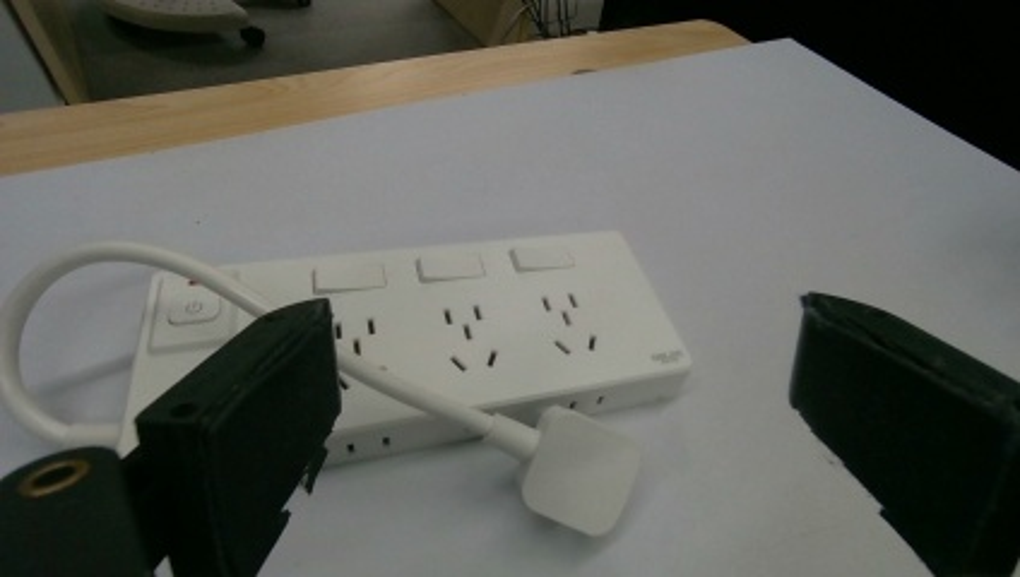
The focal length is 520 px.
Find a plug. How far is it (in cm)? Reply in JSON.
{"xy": [578, 457], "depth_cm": 17.6}
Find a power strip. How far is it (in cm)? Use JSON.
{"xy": [523, 325], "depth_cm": 22.1}
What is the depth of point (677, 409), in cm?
23.5
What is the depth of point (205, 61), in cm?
148.0
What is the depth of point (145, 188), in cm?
27.4
